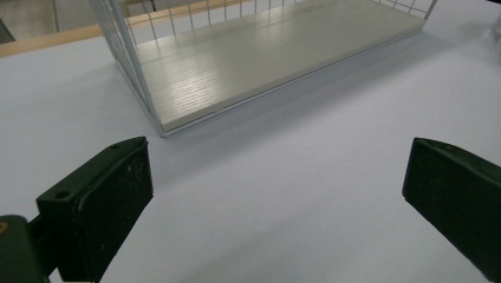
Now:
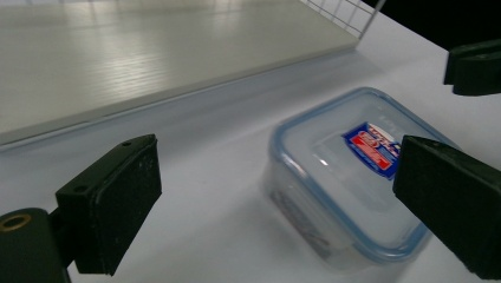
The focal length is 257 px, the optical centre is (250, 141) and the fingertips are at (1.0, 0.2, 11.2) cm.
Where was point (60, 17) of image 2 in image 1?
[156, 49]
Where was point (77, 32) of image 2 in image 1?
[167, 59]
